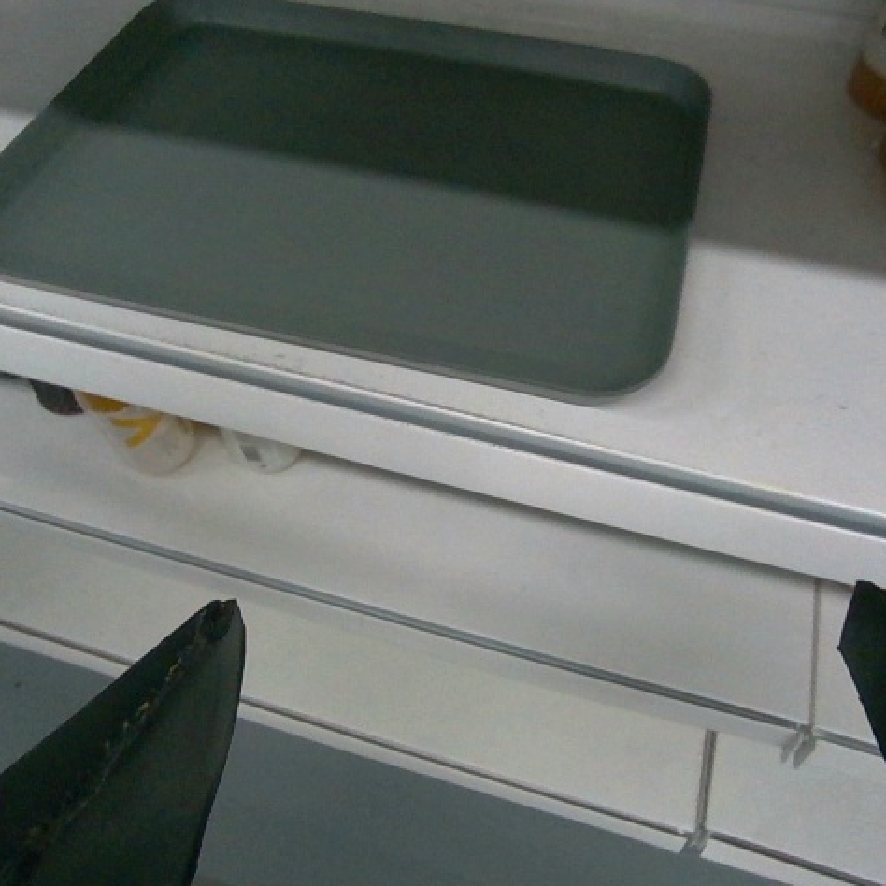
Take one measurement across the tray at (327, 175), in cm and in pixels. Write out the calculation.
True size: about 35.1 cm
Endpoints: (32, 121), (686, 242)
Size in pixels = sqrt((686 - 32)^2 + (242 - 121)^2) = 665 px
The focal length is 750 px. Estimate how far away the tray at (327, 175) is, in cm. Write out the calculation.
Distance from the camera = focal length * true size / size in pixels = 750 * 35.1 / 665 = 39.6 cm
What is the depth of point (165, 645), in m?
0.086
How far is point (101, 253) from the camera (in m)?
0.359
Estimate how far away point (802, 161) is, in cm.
39.7
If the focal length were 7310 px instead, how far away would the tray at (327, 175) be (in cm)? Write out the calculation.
Distance from the camera = focal length * true size / size in pixels = 7310 * 35.1 / 665 = 385.8 cm
